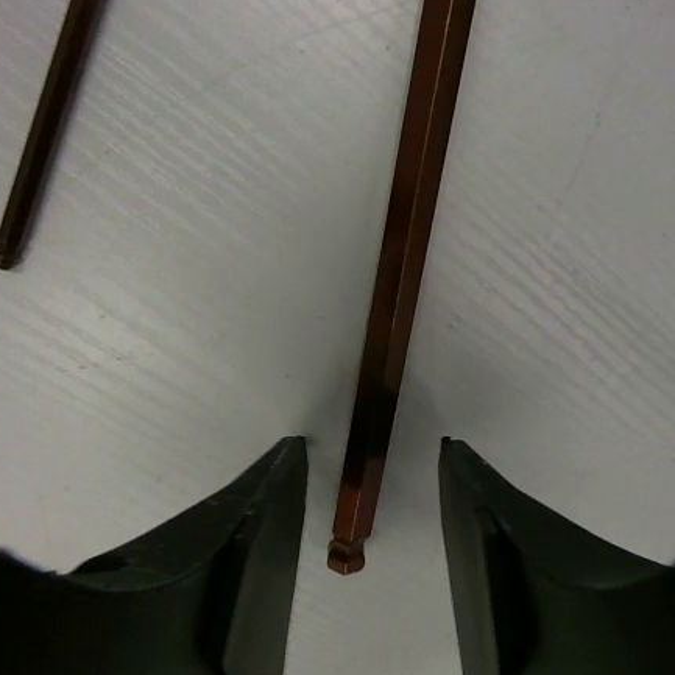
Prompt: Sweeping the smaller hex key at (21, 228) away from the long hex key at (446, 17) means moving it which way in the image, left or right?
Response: left

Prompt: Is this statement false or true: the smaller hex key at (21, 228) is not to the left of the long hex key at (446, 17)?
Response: false

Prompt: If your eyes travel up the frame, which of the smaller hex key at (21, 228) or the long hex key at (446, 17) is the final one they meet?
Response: the long hex key

